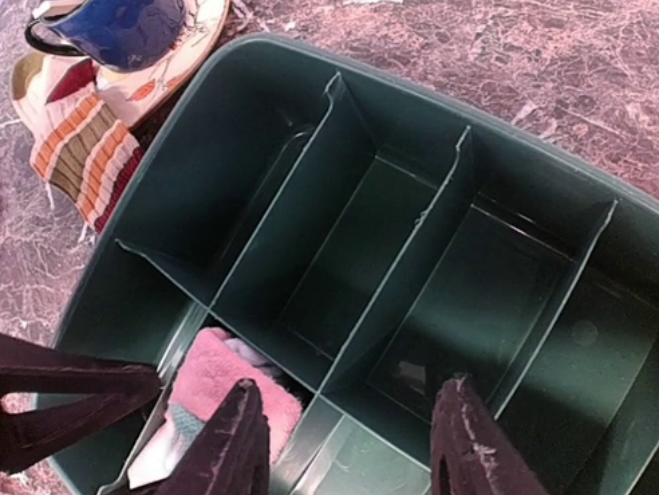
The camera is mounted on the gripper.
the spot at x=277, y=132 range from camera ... 260 mm
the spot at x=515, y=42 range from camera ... 240 mm
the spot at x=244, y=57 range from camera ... 202 mm
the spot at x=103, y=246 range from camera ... 199 mm
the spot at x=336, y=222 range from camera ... 251 mm
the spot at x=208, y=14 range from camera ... 308 mm
